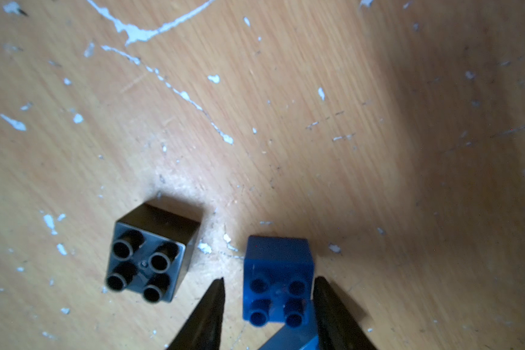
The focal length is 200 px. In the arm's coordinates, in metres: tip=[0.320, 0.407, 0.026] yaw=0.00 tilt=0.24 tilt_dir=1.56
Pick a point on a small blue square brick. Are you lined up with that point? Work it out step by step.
Small blue square brick: pixel (279, 263)
Where the gripper would land: (264, 289)
Error right in the picture ≈ 0.006 m
Error up in the picture ≈ 0.016 m
Picture right, in the arm's axes = (cos(yaw), sin(yaw)) = (cos(0.00), sin(0.00)) = (1.000, 0.000)
Picture up, in the arm's axes = (-sin(yaw), cos(yaw)) = (0.000, 1.000)
Move = error right × picture right + error up × picture up = 0.006 × (1.000, 0.000) + 0.016 × (0.000, 1.000) = (0.006, 0.016) m
Target = tip + move = (0.320, 0.407) + (0.006, 0.016) = (0.326, 0.423) m
Length of the move = √(0.006² + 0.016²) = 0.017 m
Lined up (within 0.02 m)? 0.017 < 0.02, so yes
